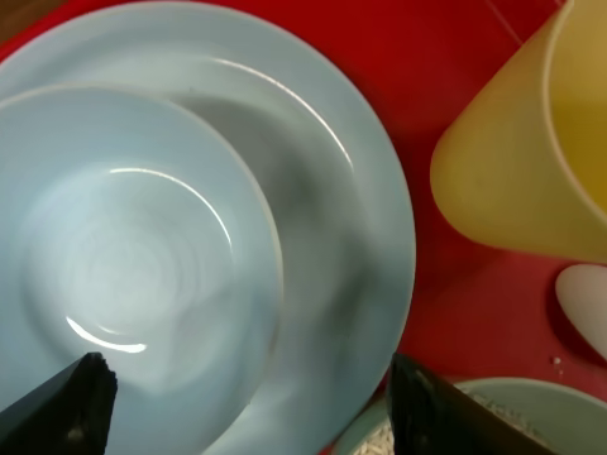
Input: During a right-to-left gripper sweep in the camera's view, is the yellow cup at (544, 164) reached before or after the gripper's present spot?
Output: Before.
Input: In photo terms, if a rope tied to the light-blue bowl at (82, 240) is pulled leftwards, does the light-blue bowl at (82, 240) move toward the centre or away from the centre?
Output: Away from the centre.
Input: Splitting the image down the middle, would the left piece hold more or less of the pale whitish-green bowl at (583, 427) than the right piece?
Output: Less.
